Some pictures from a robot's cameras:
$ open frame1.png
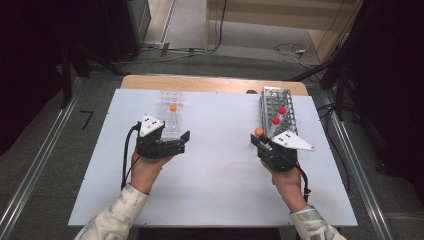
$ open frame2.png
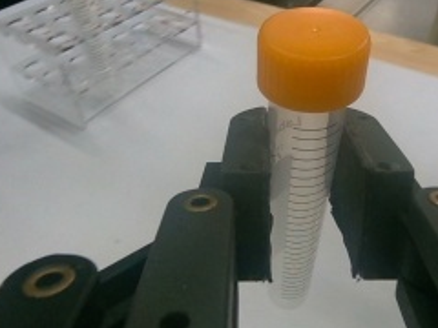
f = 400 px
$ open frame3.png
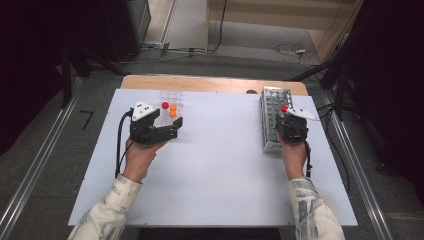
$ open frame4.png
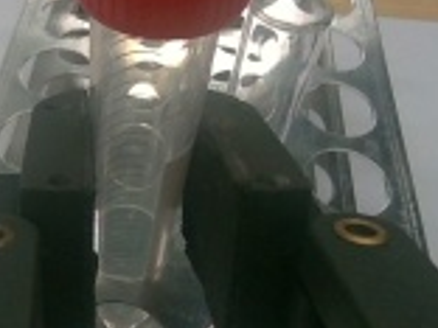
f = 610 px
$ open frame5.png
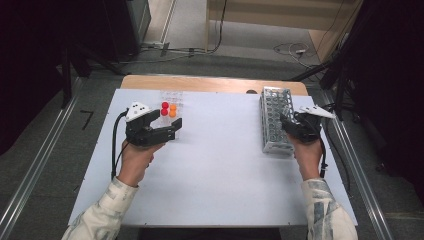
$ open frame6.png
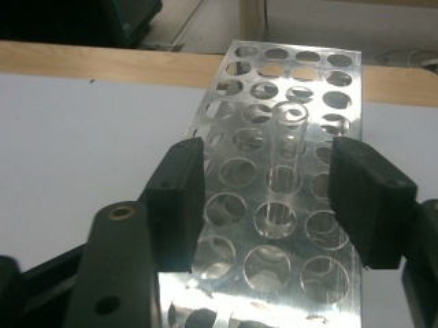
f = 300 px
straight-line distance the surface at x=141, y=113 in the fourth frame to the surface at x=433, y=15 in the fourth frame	12.7 inches
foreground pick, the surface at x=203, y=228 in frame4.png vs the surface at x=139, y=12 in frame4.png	the surface at x=139, y=12 in frame4.png
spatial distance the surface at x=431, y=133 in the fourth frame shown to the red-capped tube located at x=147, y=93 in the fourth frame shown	8.6 inches
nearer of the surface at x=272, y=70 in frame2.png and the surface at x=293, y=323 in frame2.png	the surface at x=272, y=70 in frame2.png
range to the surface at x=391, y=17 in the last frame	69.9 inches
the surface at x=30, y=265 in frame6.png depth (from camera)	8.4 inches
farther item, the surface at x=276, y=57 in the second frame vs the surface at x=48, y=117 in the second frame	the surface at x=48, y=117 in the second frame
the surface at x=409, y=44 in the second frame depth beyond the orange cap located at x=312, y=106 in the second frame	14.4 inches
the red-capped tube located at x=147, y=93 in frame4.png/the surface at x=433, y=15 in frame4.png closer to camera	the red-capped tube located at x=147, y=93 in frame4.png
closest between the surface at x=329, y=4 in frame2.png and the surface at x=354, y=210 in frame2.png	the surface at x=354, y=210 in frame2.png
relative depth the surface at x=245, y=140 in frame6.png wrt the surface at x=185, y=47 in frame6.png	-60.5 inches
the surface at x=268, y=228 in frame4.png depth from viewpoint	3.1 inches
